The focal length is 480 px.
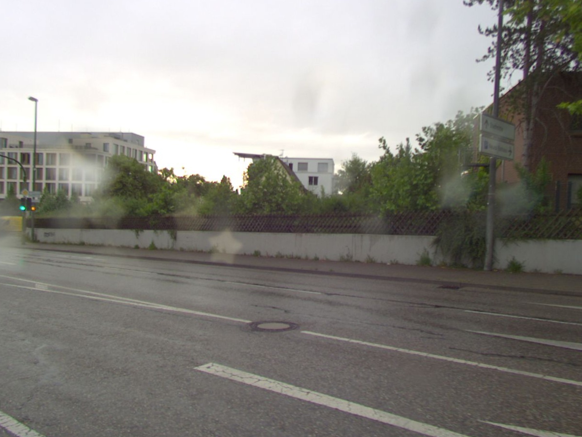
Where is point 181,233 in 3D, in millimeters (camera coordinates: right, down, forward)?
(-5173, 672, 22635)

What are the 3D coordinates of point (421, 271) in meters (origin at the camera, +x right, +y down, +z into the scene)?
(3.76, 1.49, 14.07)

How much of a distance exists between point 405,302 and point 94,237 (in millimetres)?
19866

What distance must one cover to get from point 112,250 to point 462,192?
19.3 metres

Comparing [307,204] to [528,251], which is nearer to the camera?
[528,251]

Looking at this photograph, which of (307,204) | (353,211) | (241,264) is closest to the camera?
(241,264)

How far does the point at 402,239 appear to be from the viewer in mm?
15286

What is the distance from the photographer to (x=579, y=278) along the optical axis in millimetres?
12139

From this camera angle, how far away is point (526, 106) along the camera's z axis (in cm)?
2193

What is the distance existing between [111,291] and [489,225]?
426 inches

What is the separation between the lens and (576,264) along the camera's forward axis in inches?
486

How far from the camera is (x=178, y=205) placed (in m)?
25.4

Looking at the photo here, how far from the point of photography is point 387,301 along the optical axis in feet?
50.7

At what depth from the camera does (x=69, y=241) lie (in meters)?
30.1

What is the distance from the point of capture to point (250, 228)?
19.6 meters

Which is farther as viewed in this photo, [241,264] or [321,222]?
[321,222]

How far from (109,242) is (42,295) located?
17.7 m

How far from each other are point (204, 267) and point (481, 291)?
9.80m

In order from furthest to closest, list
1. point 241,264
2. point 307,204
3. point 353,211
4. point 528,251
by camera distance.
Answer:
point 307,204, point 353,211, point 241,264, point 528,251

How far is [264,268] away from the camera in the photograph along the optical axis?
15.8 meters

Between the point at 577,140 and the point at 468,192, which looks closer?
the point at 468,192

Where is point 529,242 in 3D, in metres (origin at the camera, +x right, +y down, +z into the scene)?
(6.28, 0.63, 13.00)

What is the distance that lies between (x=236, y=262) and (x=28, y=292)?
8.42 m
